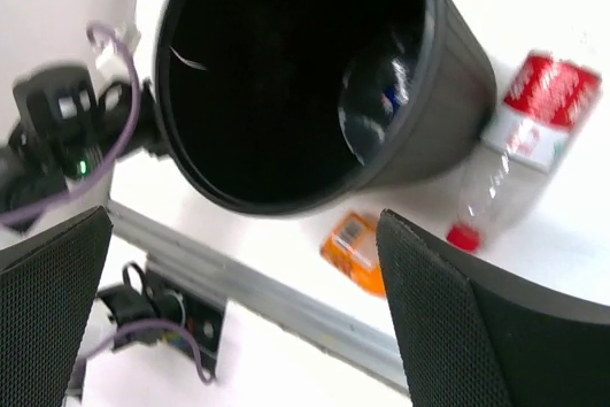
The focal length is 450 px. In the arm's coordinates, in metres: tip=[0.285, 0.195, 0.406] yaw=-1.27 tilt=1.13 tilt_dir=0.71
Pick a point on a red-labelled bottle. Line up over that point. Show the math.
Red-labelled bottle: at (553, 91)
Where the gripper would land: (507, 210)
Error right in the picture ≈ 0.052 m
Error up in the picture ≈ 0.100 m
Picture right, in the arm's axes = (cos(yaw), sin(yaw)) = (cos(-1.27), sin(-1.27)) = (0.296, -0.955)
Picture up, in the arm's axes = (-sin(yaw), cos(yaw)) = (0.955, 0.296)
Move = error right * picture right + error up * picture up = 0.052 * (0.296, -0.955) + 0.100 * (0.955, 0.296) = (0.111, -0.020) m
New position = tip + move = (0.285, 0.195) + (0.111, -0.020) = (0.396, 0.175) m
Distance to move = sqrt(0.111^2 + (-0.020)^2) = 0.113 m
Lined up to begin with (within 0.02 m)? 0.113 >= 0.02, so no
